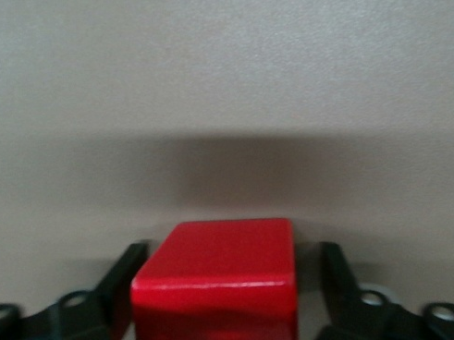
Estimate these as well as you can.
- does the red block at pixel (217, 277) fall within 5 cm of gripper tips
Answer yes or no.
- no
